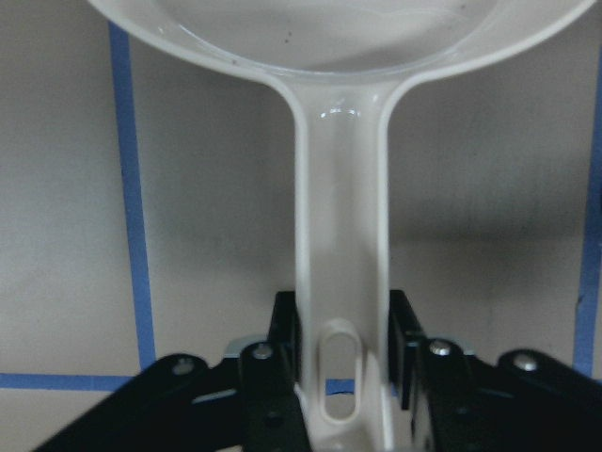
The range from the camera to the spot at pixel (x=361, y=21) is 18 cm.
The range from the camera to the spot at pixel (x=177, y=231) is 24 cm.
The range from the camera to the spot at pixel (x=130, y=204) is 24 cm.
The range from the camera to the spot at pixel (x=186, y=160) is 24 cm.
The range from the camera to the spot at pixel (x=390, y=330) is 14 cm.
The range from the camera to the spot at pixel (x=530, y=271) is 23 cm.
